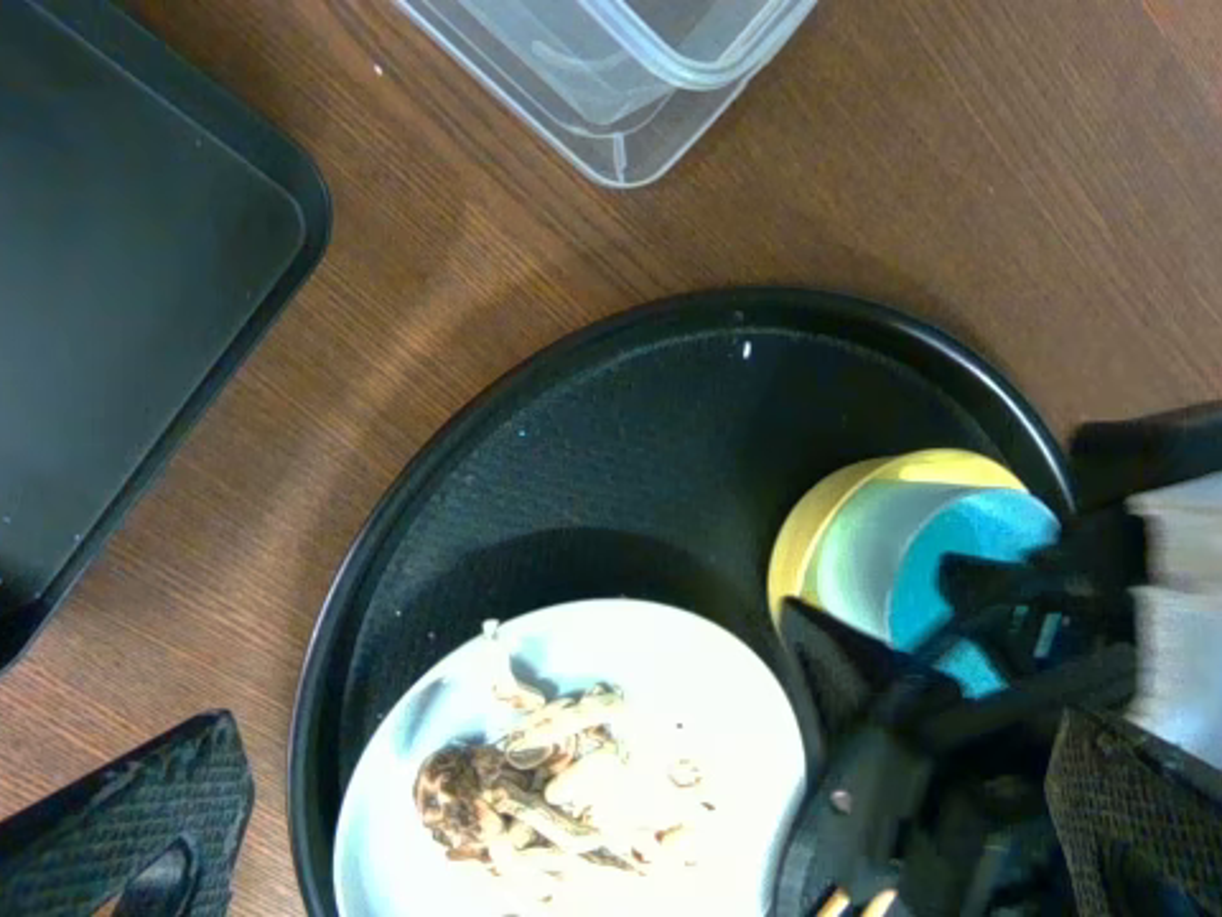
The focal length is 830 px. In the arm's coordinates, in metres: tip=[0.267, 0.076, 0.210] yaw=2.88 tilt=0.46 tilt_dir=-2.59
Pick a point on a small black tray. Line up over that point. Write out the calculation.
Small black tray: pixel (612, 482)
Going straight down, the gripper lands at: (463, 479)
Gap right in the picture: about 0.057 m
Gap up in the picture: about -0.003 m
Picture right, in the arm's axes = (cos(yaw), sin(yaw)) = (cos(2.88), sin(2.88)) = (-0.966, 0.259)
Picture up, in the arm's axes = (-sin(yaw), cos(yaw)) = (-0.259, -0.966)
Move = gap right * picture right + gap up * picture up = 0.057 * (-0.966, 0.259) + (-0.003) * (-0.259, -0.966) = (-0.054, 0.018) m
New position = tip + move = (0.267, 0.076) + (-0.054, 0.018) = (0.213, 0.094) m
Length of the move = sqrt((-0.054)^2 + 0.018^2) = 0.057 m
Lined up to begin with (within 0.02 m)? 0.057 >= 0.02, so no
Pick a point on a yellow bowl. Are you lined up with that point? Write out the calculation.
Yellow bowl: pixel (940, 467)
Going straight down, the gripper lands at: (463, 479)
Gap right in the picture: about 0.171 m
Gap up in the picture: about 0.004 m
Picture right, in the arm's axes = (cos(yaw), sin(yaw)) = (cos(2.88), sin(2.88)) = (-0.966, 0.259)
Picture up, in the arm's axes = (-sin(yaw), cos(yaw)) = (-0.259, -0.966)
Move = gap right * picture right + gap up * picture up = 0.171 * (-0.966, 0.259) + 0.004 * (-0.259, -0.966) = (-0.166, 0.040) m
New position = tip + move = (0.267, 0.076) + (-0.166, 0.040) = (0.101, 0.116) m
Length of the move = sqrt((-0.166)^2 + 0.040^2) = 0.171 m
Lined up (within 0.02 m)? 0.171 >= 0.02, so no
